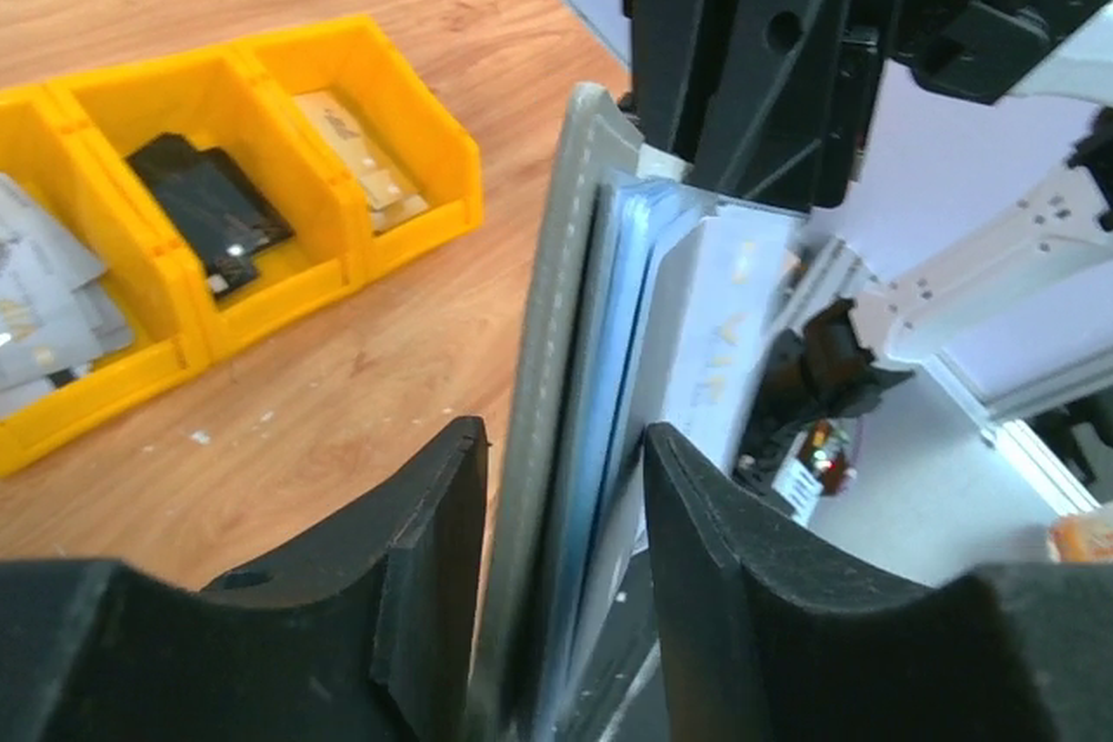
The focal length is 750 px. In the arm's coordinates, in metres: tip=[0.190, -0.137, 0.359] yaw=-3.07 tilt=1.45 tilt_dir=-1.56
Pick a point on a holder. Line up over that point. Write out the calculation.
Holder: at (572, 378)
Where the gripper would land: (265, 661)
Offset right in the image ≈ -0.011 m (as if seen from straight overhead; perspective puts the point's pixel right of the landing spot)
Offset up in the image ≈ -0.003 m
Image right, in the arm's axes = (cos(yaw), sin(yaw)) = (cos(-3.07), sin(-3.07)) = (-0.997, -0.072)
Image up, in the arm's axes = (-sin(yaw), cos(yaw)) = (0.072, -0.997)
Move = offset right × image right + offset up × image up = -0.011 × (-0.997, -0.072) + (-0.003) × (0.072, -0.997) = (0.011, 0.004) m
Target = tip + move = (0.190, -0.137) + (0.011, 0.004) = (0.201, -0.133) m
Length of the move = √(0.011² + 0.004²) = 0.012 m
Lined up before moving (within 0.02 m)? 0.012 < 0.02, so yes
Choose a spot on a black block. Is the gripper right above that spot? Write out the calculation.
Black block: at (212, 214)
Where the gripper would land: (265, 661)
Offset right in the image ≈ -0.098 m
Offset up in the image ≈ 0.268 m
Image right, in the arm's axes = (cos(yaw), sin(yaw)) = (cos(-3.07), sin(-3.07)) = (-0.997, -0.072)
Image up, in the arm's axes = (-sin(yaw), cos(yaw)) = (0.072, -0.997)
Move = offset right × image right + offset up × image up = -0.098 × (-0.997, -0.072) + 0.268 × (0.072, -0.997) = (0.117, -0.260) m
Target = tip + move = (0.190, -0.137) + (0.117, -0.260) = (0.307, -0.397) m
Length of the move = √(0.117² + (-0.260)²) = 0.285 m
Lined up (within 0.02 m)? 0.285 ≥ 0.02, so no
